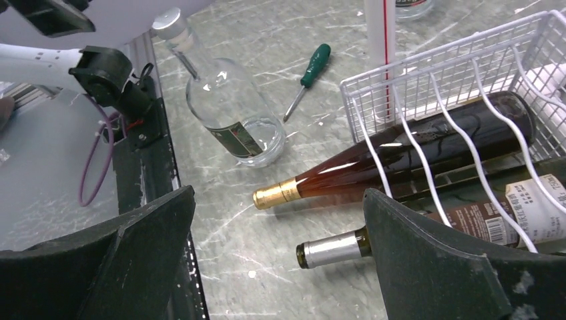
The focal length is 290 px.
Which edge should a side-to-side scan start from, left or right, if the green-handled screwdriver at 319,59 is meant to come ahead of the bottle at 227,103?

Right.

If this photo were mirrored horizontally, which would appear on the left, the green-handled screwdriver at 319,59 or the bottle at 227,103?

The green-handled screwdriver.

